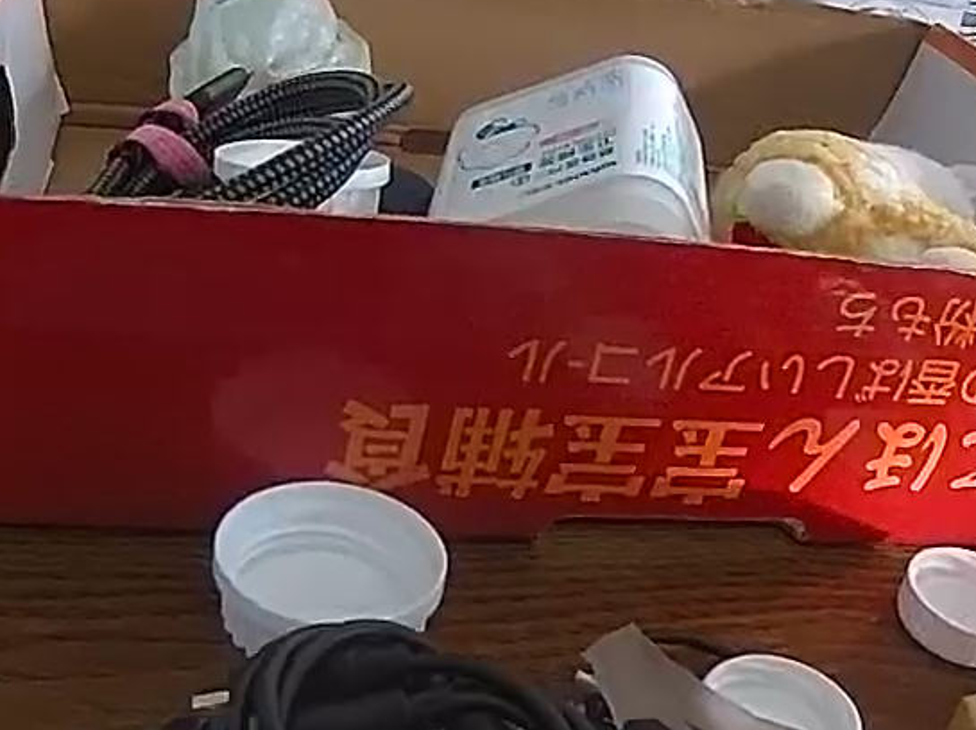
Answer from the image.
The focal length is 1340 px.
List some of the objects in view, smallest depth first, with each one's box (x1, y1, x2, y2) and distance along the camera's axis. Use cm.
- white plastic bottle cap: [213, 481, 448, 653], 23.3 cm
- white plastic container: [430, 54, 709, 243], 29.1 cm

